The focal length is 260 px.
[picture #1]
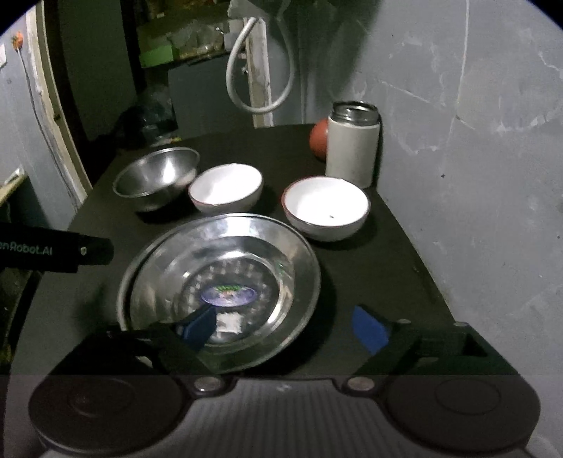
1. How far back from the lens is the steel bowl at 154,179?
Approx. 0.353 metres.
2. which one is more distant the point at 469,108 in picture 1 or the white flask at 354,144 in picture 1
The white flask at 354,144 in picture 1.
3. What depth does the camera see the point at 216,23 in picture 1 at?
Approx. 1.432 metres.
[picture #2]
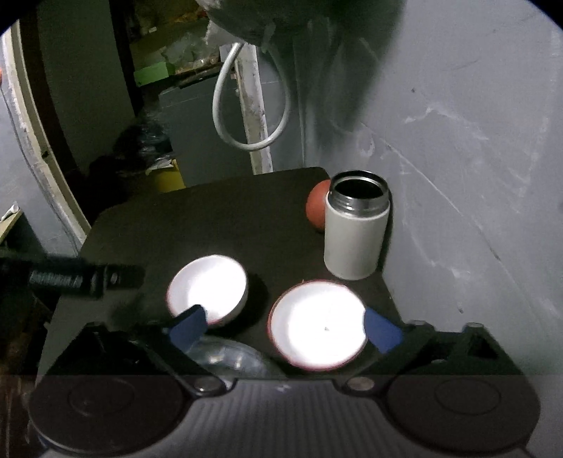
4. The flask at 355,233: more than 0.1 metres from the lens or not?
Yes.
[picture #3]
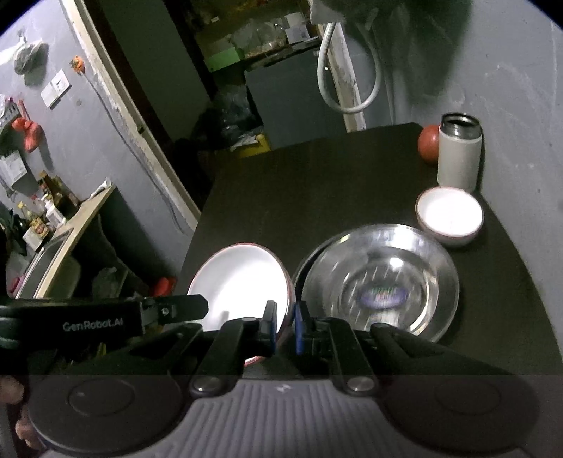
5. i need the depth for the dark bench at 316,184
Approx. 0.444 metres.
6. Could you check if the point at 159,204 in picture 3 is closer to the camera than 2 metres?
Yes.
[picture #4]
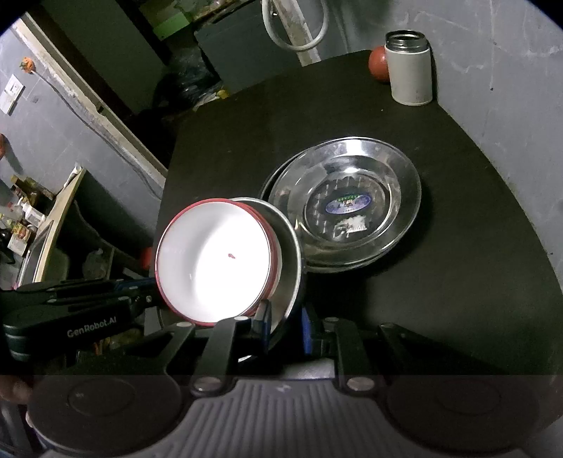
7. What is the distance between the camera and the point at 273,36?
Approx. 0.529 metres.
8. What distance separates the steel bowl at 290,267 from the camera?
Approx. 0.154 metres.
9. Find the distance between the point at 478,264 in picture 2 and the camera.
Approx. 0.130 metres.
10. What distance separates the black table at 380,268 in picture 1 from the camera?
Approx. 0.240 metres.
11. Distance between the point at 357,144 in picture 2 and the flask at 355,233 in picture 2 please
Approx. 0.130 metres.
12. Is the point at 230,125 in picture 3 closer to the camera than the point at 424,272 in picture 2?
No.
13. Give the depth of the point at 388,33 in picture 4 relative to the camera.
Approx. 0.270 metres.
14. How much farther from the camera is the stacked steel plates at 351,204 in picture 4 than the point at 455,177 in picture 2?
0.122 metres.
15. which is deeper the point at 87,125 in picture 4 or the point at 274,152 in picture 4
The point at 87,125 in picture 4.
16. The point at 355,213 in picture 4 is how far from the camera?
Approx. 0.258 metres.
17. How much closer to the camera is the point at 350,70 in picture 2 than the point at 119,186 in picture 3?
0.679 metres.
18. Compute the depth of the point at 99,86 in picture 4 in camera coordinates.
Approx. 0.696 metres.
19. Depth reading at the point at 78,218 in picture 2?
Approx. 0.764 metres.
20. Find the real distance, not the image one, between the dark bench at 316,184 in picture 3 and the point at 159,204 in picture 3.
Approx. 0.817 metres.
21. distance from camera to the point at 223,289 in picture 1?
Approx. 0.222 metres.
